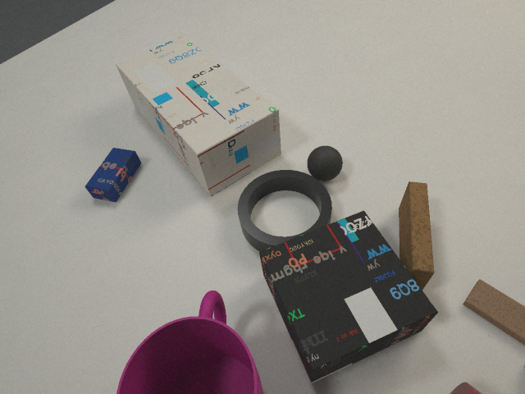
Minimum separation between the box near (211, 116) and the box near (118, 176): 4.1 cm
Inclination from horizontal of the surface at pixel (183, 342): 89°
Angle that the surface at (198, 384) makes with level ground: 0°
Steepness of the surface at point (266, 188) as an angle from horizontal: 90°
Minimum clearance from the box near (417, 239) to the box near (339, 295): 0.5 cm
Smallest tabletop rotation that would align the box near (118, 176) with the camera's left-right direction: 74°
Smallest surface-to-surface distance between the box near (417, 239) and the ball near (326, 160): 7.1 cm
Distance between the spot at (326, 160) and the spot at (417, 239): 12.5 cm
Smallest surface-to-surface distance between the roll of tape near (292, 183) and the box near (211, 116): 2.9 cm
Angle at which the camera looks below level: 52°
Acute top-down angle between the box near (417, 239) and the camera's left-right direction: 78°
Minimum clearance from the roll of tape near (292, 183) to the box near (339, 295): 0.4 cm
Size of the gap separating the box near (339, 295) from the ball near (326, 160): 7.0 cm
